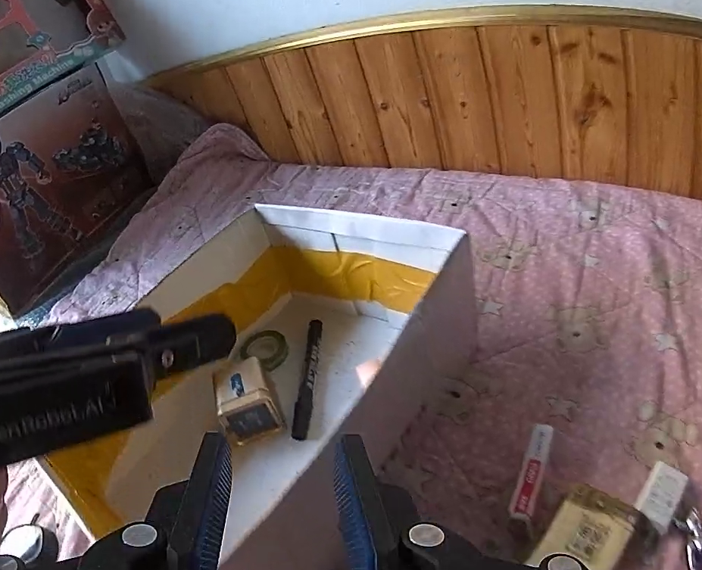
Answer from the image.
**For the red-and-white slim tube at (x=530, y=478) and pixel (x=631, y=54), which is farther from the camera? Format: JSON**
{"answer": "pixel (x=631, y=54)"}

**For the carton at (x=249, y=404) and the marker pen at (x=307, y=378), which is farther from the camera? Format: JSON**
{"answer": "marker pen"}

**For the bedcover at (x=659, y=343) and pixel (x=63, y=479), which is farther from the camera? Format: JSON**
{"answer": "bedcover at (x=659, y=343)"}

**For pixel (x=7, y=418) and the gold packet at (x=588, y=529), which is farther from the camera? Format: JSON**
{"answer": "gold packet at (x=588, y=529)"}

